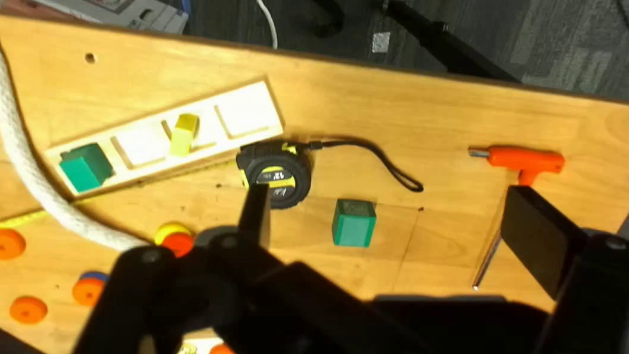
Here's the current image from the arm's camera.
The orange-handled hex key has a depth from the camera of 41.9 cm.
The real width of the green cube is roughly 4.1 cm.
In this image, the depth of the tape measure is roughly 39.6 cm.
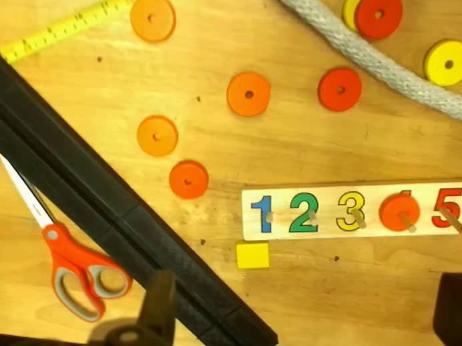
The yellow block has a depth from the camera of 49.4 cm.
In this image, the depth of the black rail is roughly 45.5 cm.
